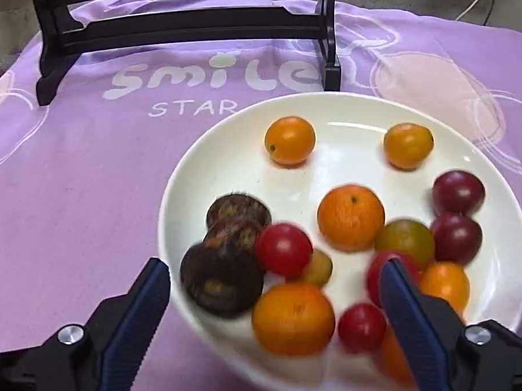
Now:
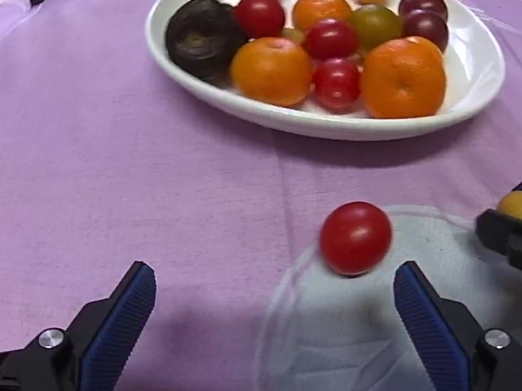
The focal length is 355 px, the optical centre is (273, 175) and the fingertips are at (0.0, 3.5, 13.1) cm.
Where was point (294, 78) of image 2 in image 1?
[318, 335]
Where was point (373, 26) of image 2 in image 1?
[404, 251]
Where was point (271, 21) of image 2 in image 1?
[296, 262]
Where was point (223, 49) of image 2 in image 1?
[244, 299]
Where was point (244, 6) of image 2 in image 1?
[267, 243]
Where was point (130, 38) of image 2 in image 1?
[140, 211]
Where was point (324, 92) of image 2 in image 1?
[348, 336]
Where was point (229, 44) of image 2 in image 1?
[250, 293]
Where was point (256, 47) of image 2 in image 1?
[279, 307]
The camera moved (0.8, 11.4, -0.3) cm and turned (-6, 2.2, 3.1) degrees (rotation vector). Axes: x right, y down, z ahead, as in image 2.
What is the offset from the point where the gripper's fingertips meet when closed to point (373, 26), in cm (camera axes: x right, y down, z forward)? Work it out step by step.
Match in image 1: (404, 251)
Lens distortion: too large to triangulate
Depth by eye ~ 20.3 cm
Right of the camera ~ 6.3 cm
Down from the camera ~ -9.3 cm
From the fingertips = (right, down, depth) - fingertips = (6.3, -9.3, 20.3) - (0.0, 3.5, 13.1) = (6.3, -12.8, 7.2) cm
Is that point where the fingertips would close? no
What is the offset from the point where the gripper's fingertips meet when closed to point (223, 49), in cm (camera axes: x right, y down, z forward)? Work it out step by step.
Match in image 1: (244, 299)
Lens distortion: small
With the camera's turn undone = (244, 299) rotated by (6, -2.2, -3.1) degrees = (237, 261)
Disparity in y = 261 - 49 = 212 px
Pixels from centre = 261 - 175 = 86 px
Depth = (focal length * move down - pixels from centre * move ahead) / disparity = (355 * 11.4 - 86 * (-0.3)) / 212 = (4047 - (-25.8)) / 212 = 4072.8 / 212 = 19.2 cm
Right of the camera ~ -2.8 cm
Down from the camera ~ -7.1 cm
From the fingertips = (right, down, depth) - fingertips = (-2.8, -7.1, 19.2) - (0.0, 3.5, 13.1) = (-2.8, -10.6, 6.1) cm
Is that point where the fingertips would close? no
